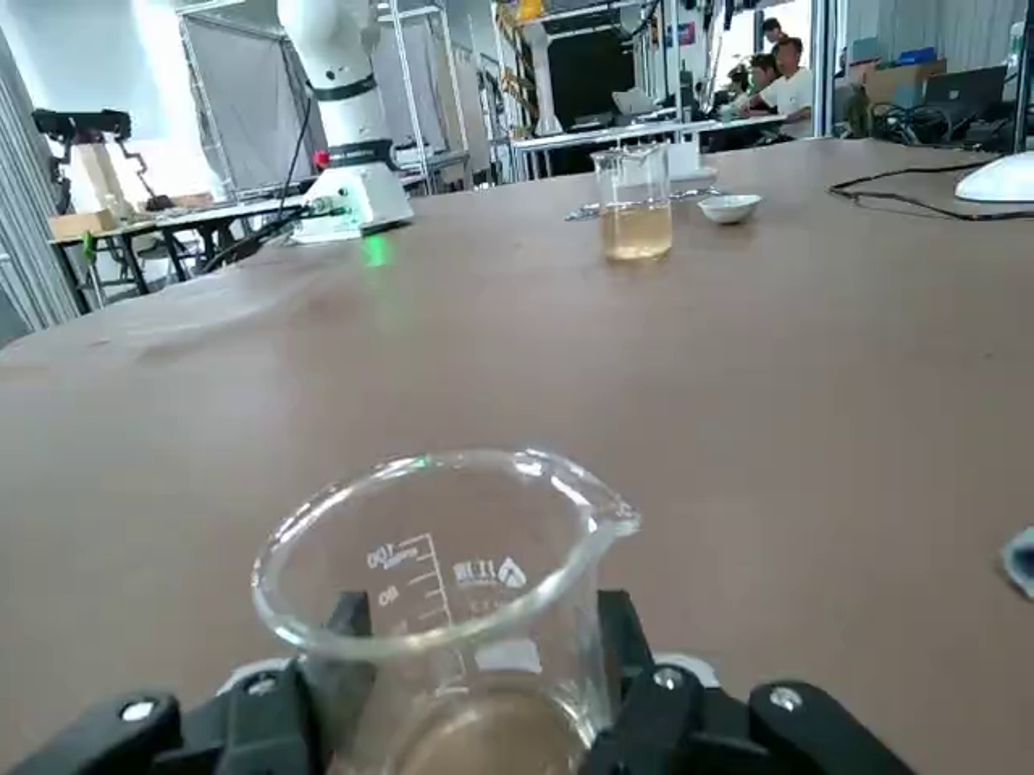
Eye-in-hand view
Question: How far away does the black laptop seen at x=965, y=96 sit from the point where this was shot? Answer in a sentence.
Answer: The z-distance from the camera to the black laptop seen at x=965, y=96 is 130.9 cm.

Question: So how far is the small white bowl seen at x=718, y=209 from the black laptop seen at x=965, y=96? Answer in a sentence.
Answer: Going straight from the small white bowl seen at x=718, y=209 to the black laptop seen at x=965, y=96 covers 103.6 cm.

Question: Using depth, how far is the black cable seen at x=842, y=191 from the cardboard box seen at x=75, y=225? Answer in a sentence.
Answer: In the real scene, the black cable seen at x=842, y=191 and the cardboard box seen at x=75, y=225 are separated by 323.3 cm, point to point.

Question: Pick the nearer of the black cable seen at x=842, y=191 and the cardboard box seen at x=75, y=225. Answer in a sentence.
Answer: Comparing how far the black cable seen at x=842, y=191 and the cardboard box seen at x=75, y=225 are from the camera, the nearer is the black cable.

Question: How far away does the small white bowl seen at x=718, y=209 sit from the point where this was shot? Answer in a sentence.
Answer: Looking through the camera, the small white bowl seen at x=718, y=209 is about 69.2 cm away.

